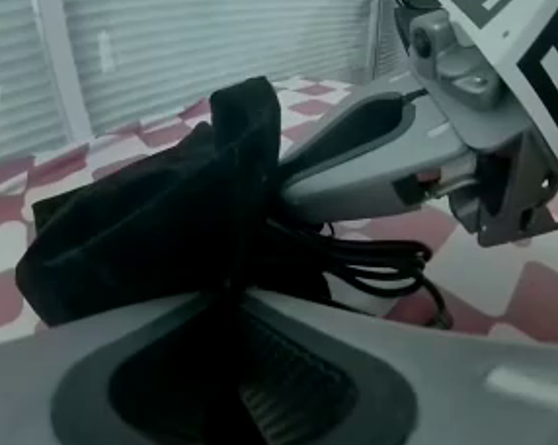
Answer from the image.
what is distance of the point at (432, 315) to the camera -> Close to 21 cm.
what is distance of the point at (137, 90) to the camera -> Close to 43 cm.
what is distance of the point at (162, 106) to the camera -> Close to 48 cm.
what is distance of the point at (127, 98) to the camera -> Close to 42 cm.
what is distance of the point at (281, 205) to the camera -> Close to 17 cm.
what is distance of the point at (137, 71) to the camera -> Close to 41 cm.
